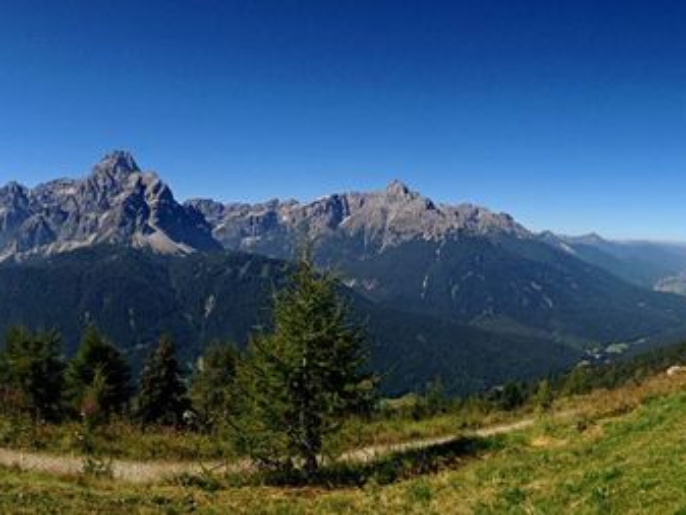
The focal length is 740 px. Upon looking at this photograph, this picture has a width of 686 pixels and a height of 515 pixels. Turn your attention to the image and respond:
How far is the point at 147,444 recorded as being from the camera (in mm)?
32129

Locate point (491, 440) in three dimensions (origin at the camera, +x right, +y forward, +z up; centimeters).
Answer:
(527, 3019, -692)

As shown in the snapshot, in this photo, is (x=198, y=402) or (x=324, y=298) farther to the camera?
(x=198, y=402)

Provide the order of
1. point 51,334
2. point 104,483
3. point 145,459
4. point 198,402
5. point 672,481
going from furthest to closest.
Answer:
point 198,402
point 51,334
point 145,459
point 104,483
point 672,481

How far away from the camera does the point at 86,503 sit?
20.2 metres

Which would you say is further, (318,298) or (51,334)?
(51,334)

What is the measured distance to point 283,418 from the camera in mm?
26404

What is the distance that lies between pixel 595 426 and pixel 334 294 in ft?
34.1

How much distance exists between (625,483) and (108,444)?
19.8m

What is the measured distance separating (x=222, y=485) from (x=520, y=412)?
21.6 m

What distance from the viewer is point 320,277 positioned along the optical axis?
27.4 meters

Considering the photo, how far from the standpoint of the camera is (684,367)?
4207 cm

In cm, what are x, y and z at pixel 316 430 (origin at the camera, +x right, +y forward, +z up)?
(-105, 2673, -612)

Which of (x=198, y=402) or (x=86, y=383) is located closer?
(x=86, y=383)

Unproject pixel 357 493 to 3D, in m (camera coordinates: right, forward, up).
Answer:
(0.31, 24.58, -7.57)

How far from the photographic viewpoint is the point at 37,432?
99.8ft

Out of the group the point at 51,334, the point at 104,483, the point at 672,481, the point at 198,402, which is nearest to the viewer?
the point at 672,481

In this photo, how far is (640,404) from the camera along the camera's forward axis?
32.0 meters

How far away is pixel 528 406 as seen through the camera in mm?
45479

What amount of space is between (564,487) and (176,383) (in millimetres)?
55551

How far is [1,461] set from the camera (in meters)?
25.6

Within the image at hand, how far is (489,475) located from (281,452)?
669 centimetres

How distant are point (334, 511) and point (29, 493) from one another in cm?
898
